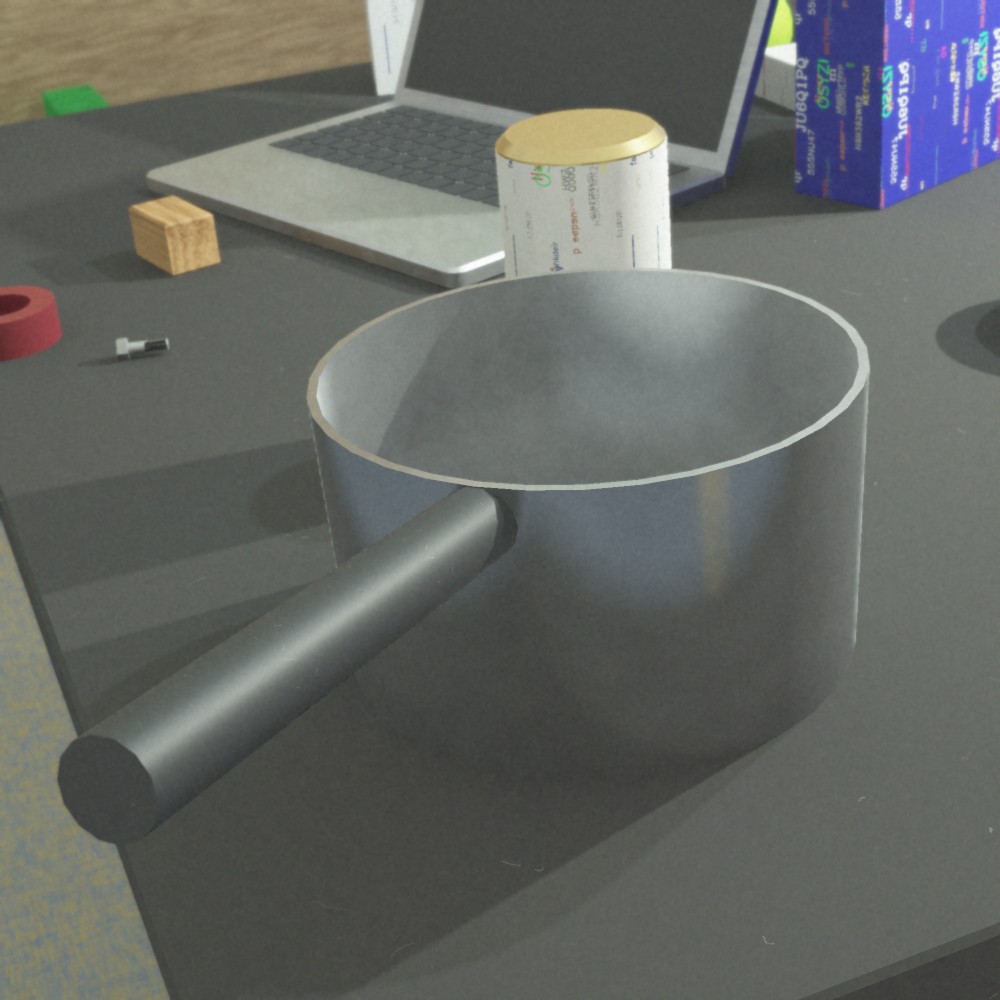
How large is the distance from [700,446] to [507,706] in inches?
6.40

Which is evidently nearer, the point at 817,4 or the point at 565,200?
the point at 565,200

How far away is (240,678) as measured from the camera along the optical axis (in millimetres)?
338

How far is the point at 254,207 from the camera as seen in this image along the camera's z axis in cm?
97.9

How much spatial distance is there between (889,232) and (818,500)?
17.64 inches

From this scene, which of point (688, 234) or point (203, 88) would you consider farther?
point (203, 88)

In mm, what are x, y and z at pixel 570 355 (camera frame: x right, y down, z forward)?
(25, -51, 608)

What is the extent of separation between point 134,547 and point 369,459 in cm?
20.0

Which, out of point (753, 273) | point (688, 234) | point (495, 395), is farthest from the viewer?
point (688, 234)

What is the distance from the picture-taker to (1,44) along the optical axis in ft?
12.798

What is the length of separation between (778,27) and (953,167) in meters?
0.261

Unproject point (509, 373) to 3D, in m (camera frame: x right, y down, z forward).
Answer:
(0.003, -0.045, 0.607)

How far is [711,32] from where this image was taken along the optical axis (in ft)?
3.205

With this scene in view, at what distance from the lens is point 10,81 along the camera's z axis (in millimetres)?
3941

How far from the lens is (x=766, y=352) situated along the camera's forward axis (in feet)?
1.890

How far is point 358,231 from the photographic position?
0.923 m

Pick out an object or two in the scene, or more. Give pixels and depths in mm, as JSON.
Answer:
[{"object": "block", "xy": [174, 235], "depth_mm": 908}, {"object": "bolt", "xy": [138, 347], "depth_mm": 812}]

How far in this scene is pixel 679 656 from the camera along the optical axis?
47.5cm
